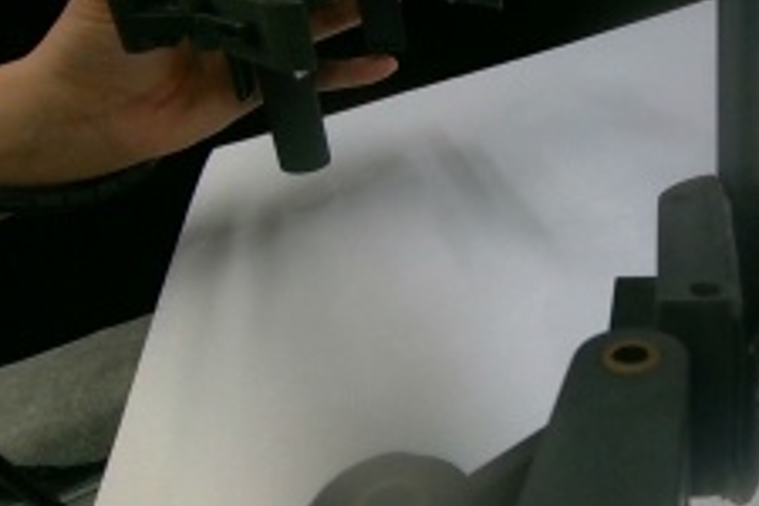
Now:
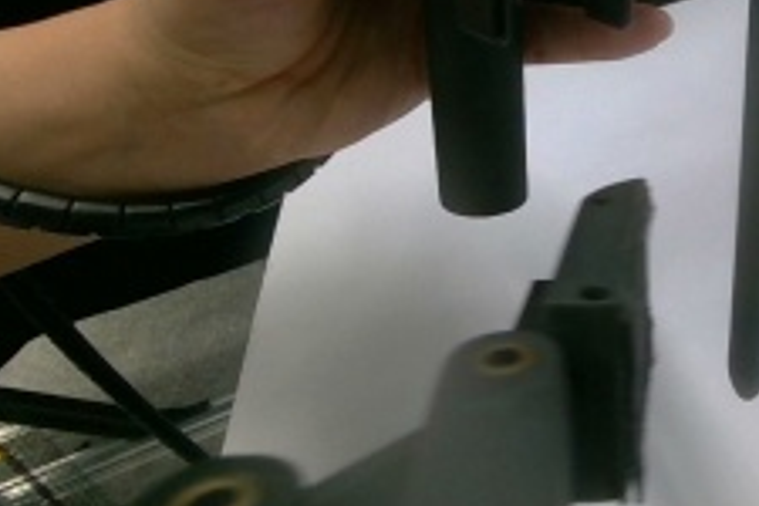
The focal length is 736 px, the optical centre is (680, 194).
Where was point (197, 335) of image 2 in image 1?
[106, 387]
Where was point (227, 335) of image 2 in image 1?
hidden
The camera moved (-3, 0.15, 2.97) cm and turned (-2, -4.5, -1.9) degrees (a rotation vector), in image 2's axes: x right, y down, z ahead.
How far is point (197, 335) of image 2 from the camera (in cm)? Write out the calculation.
Match in image 1: (106, 387)
Lens distortion: small
Corrected for the turn = (106, 387) rotated by (2, 4.5, 1.9) degrees = (193, 333)
Disparity in x = 193 - 197 = -4 px, too small to triangulate
Depth by eye ≈ 150.8 cm
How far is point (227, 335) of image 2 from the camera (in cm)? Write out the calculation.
Match in image 1: hidden, so can't triangulate
Depth by eye ≈ 148.6 cm
